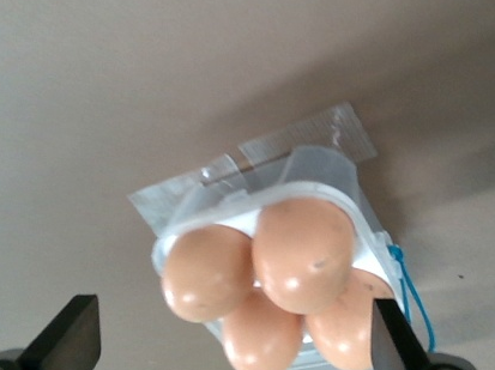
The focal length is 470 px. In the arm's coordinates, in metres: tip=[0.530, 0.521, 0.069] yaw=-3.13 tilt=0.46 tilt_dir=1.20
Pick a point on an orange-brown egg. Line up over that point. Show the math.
Orange-brown egg: pixel (207, 280)
Going straight down, the gripper lands at: (252, 261)
Error right in the picture: about -0.015 m
Error up in the picture: about -0.001 m
Picture right, in the arm's axes = (cos(yaw), sin(yaw)) = (cos(-3.13), sin(-3.13)) = (-1.000, -0.012)
Picture up, in the arm's axes = (-sin(yaw), cos(yaw)) = (0.012, -1.000)
Move = error right * picture right + error up * picture up = -0.015 * (-1.000, -0.012) + (-0.001) * (0.012, -1.000) = (0.015, 0.001) m
Goal = tip + move = (0.530, 0.521) + (0.015, 0.001) = (0.545, 0.522) m
Distance to move = sqrt(0.015^2 + 0.001^2) = 0.015 m
Lined up before the move (within 0.02 m)? 0.015 < 0.02, so yes
